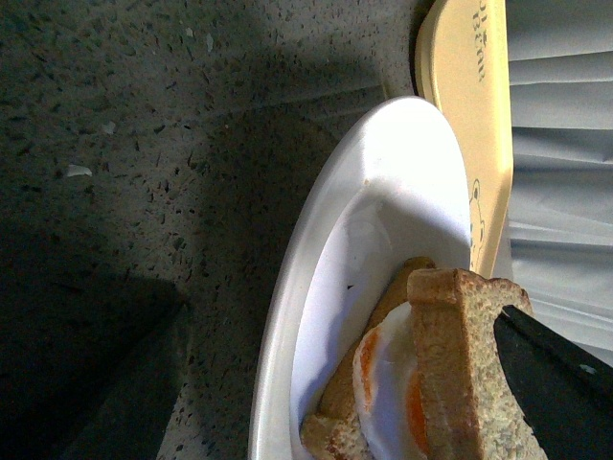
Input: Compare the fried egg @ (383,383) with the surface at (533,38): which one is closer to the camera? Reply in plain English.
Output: From the camera's viewpoint, the closer of the fried egg @ (383,383) and the surface at (533,38) is the fried egg @ (383,383).
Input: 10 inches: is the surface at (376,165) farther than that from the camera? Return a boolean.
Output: False
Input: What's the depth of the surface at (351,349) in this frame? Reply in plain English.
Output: From where the picture was taken, the surface at (351,349) is about 6.7 inches away.
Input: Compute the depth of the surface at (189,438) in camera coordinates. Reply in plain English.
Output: The z-distance from the camera to the surface at (189,438) is 4.1 inches.
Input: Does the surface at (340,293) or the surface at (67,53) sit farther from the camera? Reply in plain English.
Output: Of the surface at (340,293) and the surface at (67,53), the camera is farther from the surface at (340,293).
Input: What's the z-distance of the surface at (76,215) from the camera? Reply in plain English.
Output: From where the picture was taken, the surface at (76,215) is about 3.1 inches away.
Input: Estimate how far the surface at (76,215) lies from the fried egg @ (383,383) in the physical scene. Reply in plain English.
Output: The distance separating the fried egg @ (383,383) and the surface at (76,215) is roughly 4.9 inches.
